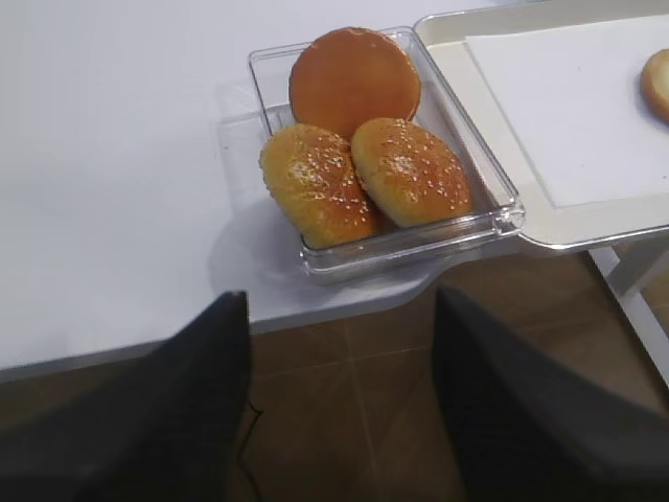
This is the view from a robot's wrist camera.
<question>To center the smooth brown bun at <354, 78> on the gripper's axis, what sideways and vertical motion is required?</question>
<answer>13 mm to the right / 41 mm up.</answer>
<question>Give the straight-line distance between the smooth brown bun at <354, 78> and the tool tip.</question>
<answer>217 mm.</answer>
